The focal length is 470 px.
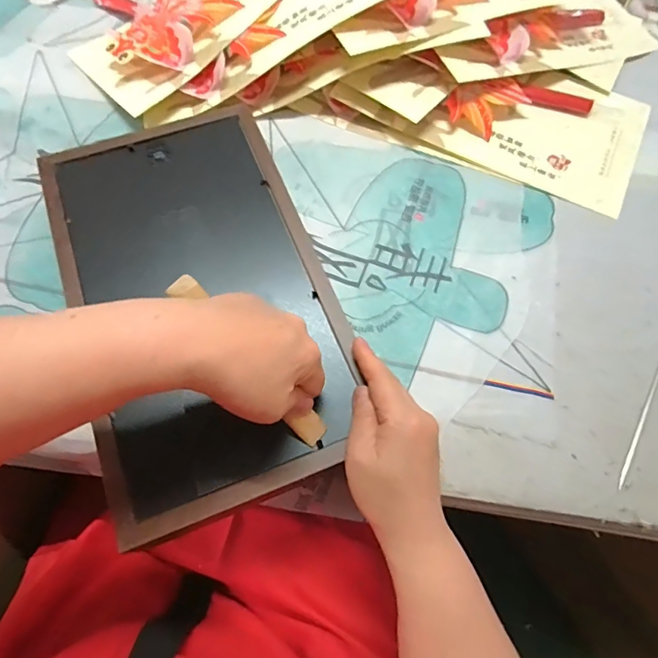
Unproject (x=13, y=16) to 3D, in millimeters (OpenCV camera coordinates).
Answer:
(-395, -392, 591)

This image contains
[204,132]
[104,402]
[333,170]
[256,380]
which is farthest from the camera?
[333,170]

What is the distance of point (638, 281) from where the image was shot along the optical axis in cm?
43.8

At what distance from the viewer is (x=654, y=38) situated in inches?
23.54

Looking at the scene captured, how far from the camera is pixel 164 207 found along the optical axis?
414 mm

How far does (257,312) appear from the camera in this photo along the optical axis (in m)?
0.29

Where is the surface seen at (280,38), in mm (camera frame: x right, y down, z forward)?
(-51, -304, 492)

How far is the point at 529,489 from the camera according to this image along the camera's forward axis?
0.36 meters

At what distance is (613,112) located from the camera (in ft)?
1.74

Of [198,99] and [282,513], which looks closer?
[282,513]

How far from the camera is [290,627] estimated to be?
15.27 inches

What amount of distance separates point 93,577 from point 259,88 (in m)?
0.53

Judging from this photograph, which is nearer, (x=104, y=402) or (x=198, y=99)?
(x=104, y=402)

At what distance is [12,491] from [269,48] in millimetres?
549

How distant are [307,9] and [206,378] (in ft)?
1.42

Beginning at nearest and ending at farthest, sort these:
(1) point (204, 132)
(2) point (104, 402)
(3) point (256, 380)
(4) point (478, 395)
(2) point (104, 402), (3) point (256, 380), (4) point (478, 395), (1) point (204, 132)

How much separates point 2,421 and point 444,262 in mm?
361

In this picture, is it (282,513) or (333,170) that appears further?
(333,170)

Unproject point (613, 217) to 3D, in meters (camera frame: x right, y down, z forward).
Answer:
(0.286, -0.112, 0.474)

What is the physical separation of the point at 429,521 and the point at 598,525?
15.4cm

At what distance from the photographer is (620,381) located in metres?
0.40

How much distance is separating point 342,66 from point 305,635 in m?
0.53

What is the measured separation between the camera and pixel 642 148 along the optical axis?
20.17 inches
